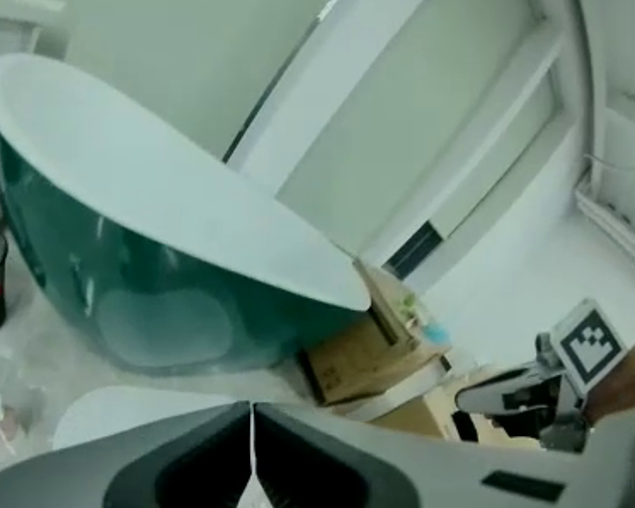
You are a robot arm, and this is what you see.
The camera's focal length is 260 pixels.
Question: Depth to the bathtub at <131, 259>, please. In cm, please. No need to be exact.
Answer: 30 centimeters

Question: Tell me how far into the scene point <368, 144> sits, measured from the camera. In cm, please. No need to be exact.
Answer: 138 centimeters

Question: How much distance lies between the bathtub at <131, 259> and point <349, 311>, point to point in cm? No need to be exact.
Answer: 67 centimeters

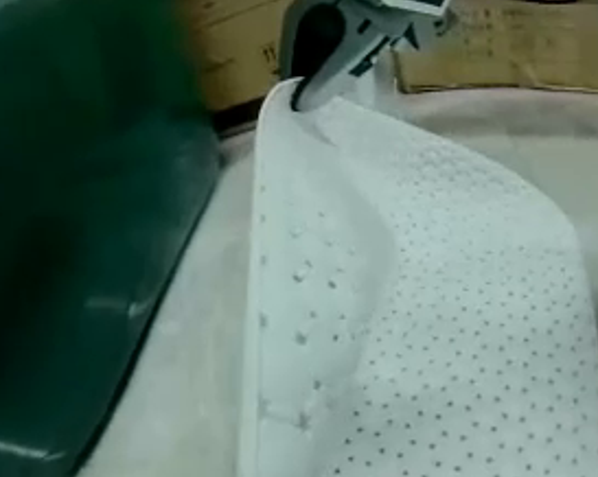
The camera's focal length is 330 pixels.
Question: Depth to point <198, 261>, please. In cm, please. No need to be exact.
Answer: 47 centimeters

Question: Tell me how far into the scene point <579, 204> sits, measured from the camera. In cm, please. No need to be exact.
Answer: 36 centimeters

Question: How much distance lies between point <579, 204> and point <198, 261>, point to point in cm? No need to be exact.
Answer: 51 centimeters

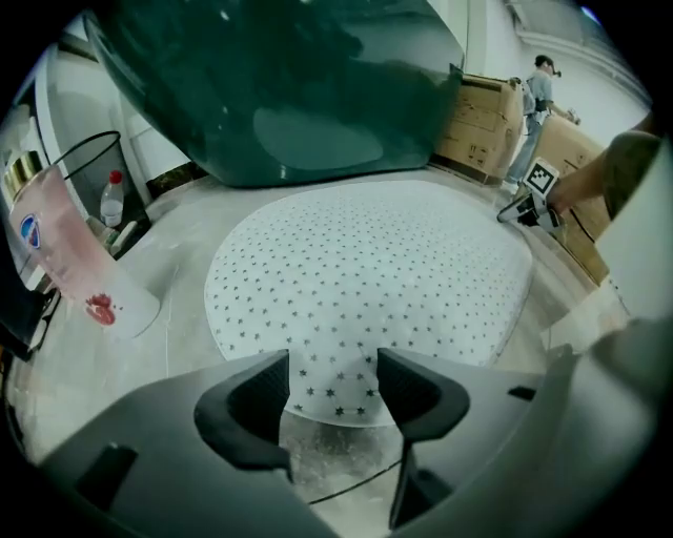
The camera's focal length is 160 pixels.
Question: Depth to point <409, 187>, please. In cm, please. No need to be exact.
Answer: 39 centimeters

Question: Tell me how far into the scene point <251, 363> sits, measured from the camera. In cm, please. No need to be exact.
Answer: 8 centimeters

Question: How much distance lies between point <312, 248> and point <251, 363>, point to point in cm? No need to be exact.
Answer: 15 centimeters

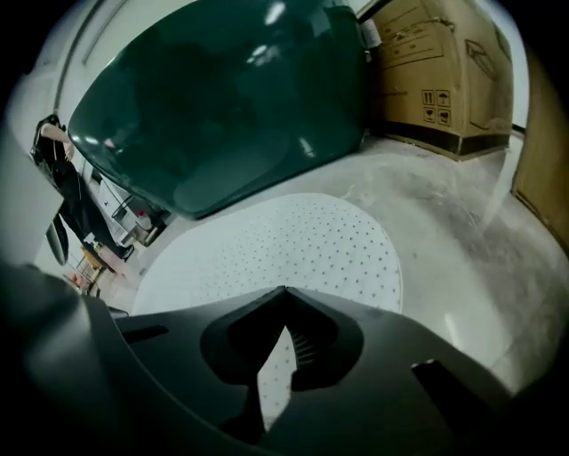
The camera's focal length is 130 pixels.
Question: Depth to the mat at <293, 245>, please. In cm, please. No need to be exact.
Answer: 22 centimeters

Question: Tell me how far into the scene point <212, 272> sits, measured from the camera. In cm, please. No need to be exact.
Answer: 24 centimeters

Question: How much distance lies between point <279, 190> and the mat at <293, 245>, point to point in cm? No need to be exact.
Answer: 21 centimeters

